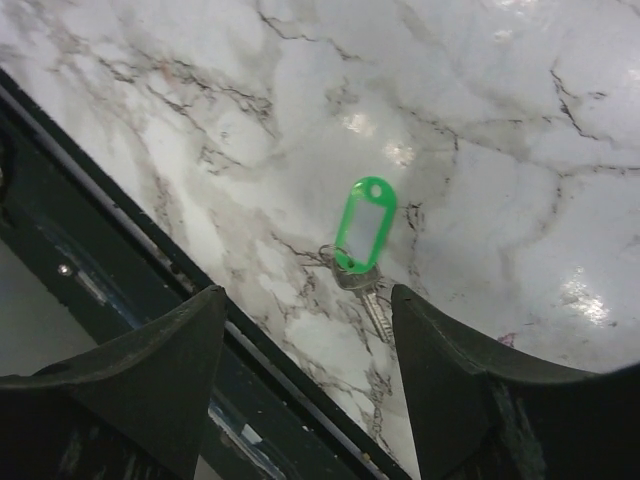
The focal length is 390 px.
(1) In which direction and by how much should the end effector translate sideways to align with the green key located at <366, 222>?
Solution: Just about 2.7 cm to the right.
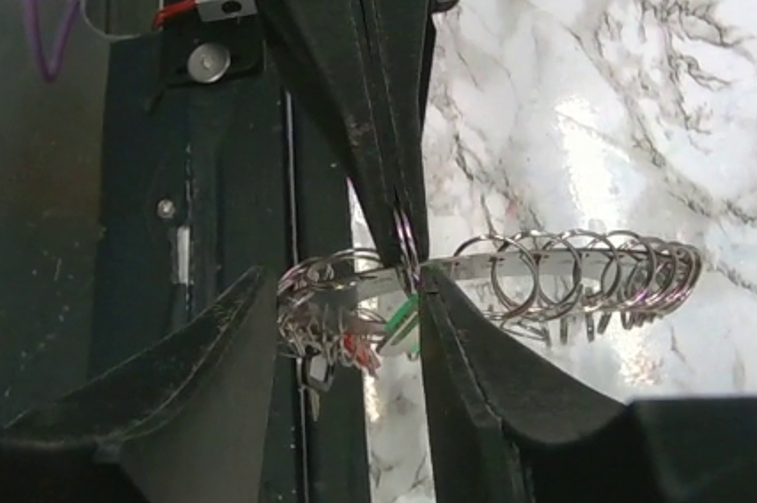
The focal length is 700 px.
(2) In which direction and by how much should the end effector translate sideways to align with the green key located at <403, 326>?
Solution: Just about 1.4 cm to the right.
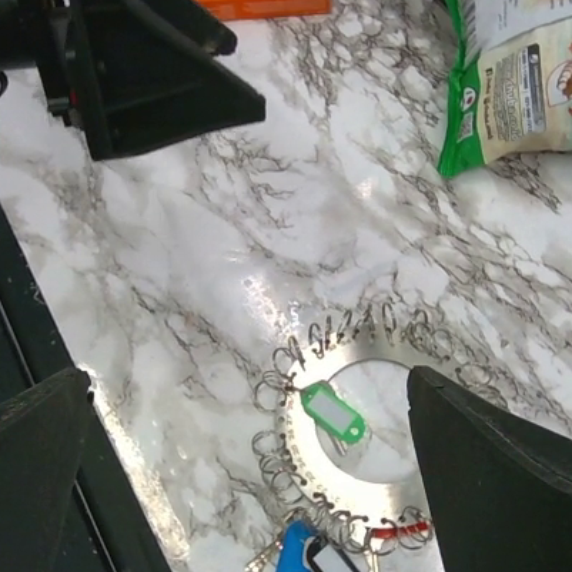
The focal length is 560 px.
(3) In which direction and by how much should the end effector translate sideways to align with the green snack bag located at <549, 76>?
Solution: Just about 20.2 cm to the right.
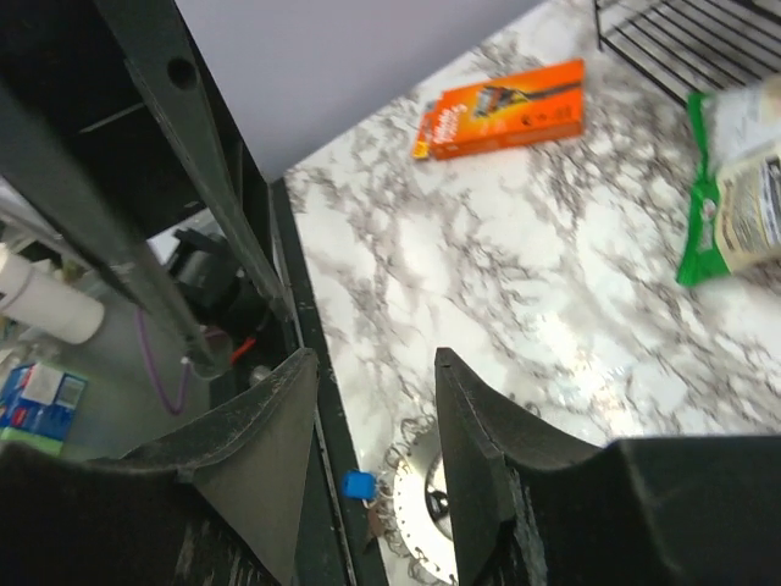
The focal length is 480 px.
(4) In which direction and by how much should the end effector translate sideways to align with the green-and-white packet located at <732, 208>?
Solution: Just about 25.6 cm to the right.
